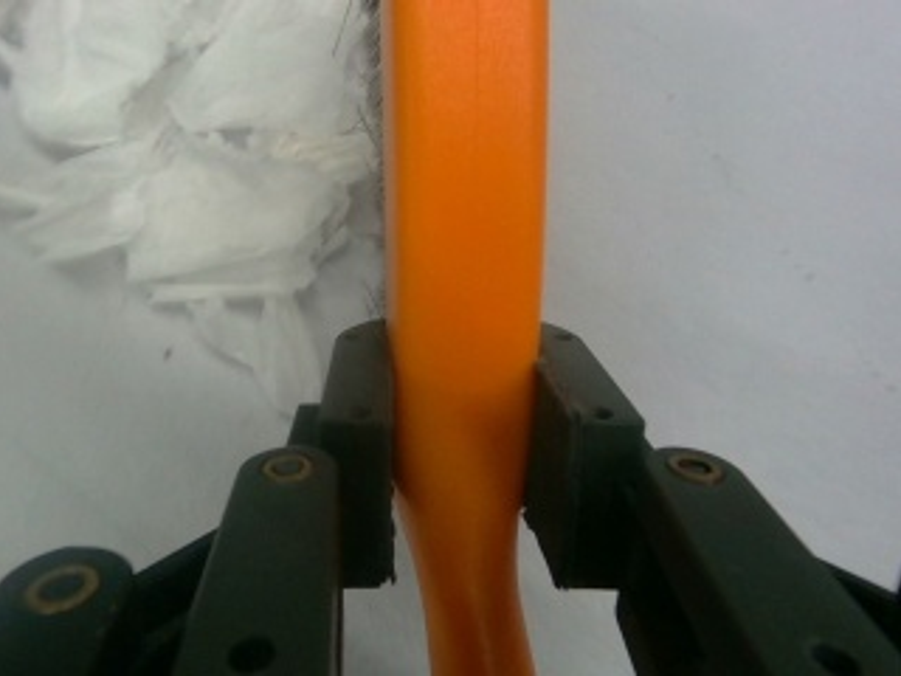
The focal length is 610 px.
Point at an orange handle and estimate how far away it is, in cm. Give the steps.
Position in the image: (463, 49)
Edges: (392, 338), (536, 338)
Size in the image = 536 - 392 = 144 px
Actual size ≈ 2.1 cm
Depth = focal length * actual size / size in the image = 610 * 2.1 / 144 = 8.9 cm
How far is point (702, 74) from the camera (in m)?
0.175
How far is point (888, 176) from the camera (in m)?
0.167
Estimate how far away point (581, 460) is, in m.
0.075
